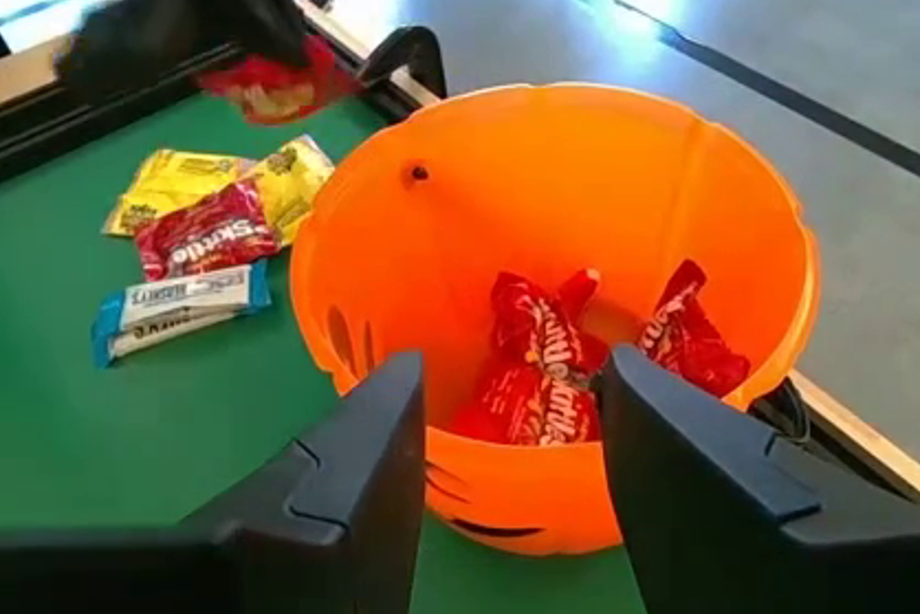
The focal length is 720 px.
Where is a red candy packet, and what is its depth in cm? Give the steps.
Position in the image: (207, 236)
Endpoints: (141, 255), (262, 215)
Apparent span = √((262 − 141)² + (255 − 215)²) = 127 px
Actual span ≈ 7.9 cm
Distance = focal length × actual span / apparent span = 720 × 7.9 / 127 = 44.8 cm
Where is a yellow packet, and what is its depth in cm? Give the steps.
Position in the image: (291, 174)
Endpoints: (264, 210), (331, 163)
Apparent span = √((331 − 264)² + (210 − 163)²) = 82 px
Actual span ≈ 5.5 cm
Distance = focal length × actual span / apparent span = 720 × 5.5 / 82 = 48.3 cm
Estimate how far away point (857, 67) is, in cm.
189.3
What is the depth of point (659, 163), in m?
0.30
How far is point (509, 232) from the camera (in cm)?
35.3
